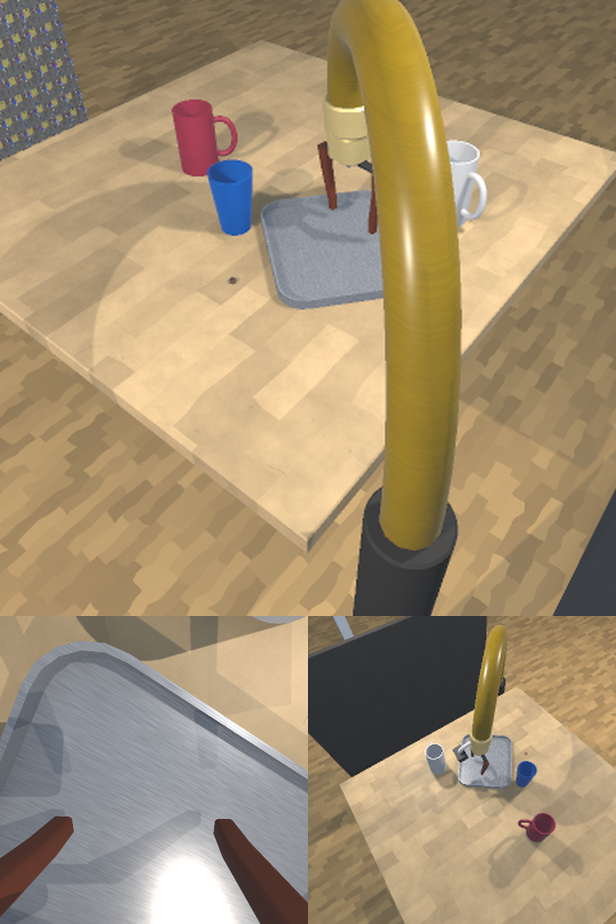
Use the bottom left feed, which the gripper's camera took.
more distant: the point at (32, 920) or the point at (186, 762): point at (32, 920)
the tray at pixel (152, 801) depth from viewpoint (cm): 12
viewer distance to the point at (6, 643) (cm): 11
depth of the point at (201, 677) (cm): 11
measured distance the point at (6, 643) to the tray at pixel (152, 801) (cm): 11
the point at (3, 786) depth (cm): 12
